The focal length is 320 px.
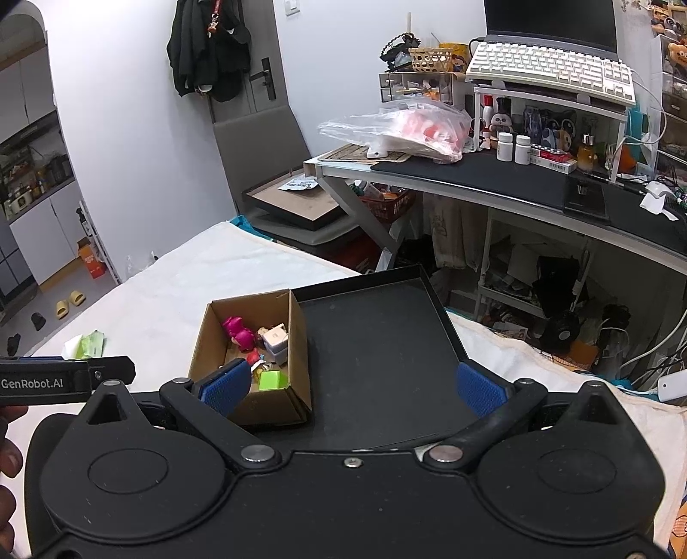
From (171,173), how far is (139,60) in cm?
73.0

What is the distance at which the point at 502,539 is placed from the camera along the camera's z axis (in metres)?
0.033

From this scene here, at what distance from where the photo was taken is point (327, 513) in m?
0.042

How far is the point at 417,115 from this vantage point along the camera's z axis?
539 millimetres

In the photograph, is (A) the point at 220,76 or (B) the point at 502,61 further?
(A) the point at 220,76

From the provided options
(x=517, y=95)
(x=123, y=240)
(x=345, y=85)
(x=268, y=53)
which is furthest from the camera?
(x=123, y=240)

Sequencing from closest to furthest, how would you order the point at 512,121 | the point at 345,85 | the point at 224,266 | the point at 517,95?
the point at 517,95 → the point at 512,121 → the point at 224,266 → the point at 345,85

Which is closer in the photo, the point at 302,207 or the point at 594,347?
the point at 594,347

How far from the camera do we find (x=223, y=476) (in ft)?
0.154

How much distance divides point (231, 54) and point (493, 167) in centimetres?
130.7

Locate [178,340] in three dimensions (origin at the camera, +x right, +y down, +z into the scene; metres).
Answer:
(-0.356, 0.115, 0.577)

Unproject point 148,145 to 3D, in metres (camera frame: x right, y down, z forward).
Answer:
(-1.129, -0.759, 1.383)

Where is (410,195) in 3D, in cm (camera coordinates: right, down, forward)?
(16.9, -25.8, 91.0)

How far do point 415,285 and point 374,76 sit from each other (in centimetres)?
73.9

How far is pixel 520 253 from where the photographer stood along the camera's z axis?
0.862 m

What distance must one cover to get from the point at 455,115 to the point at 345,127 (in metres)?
0.228

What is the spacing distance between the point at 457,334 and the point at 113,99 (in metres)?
1.871

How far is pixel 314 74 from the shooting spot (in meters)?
1.026

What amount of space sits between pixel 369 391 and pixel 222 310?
0.907ft

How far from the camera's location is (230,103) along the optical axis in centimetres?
142.9

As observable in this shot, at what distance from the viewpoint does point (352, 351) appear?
20.16 inches

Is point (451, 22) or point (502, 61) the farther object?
point (451, 22)

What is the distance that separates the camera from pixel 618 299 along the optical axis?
681 millimetres
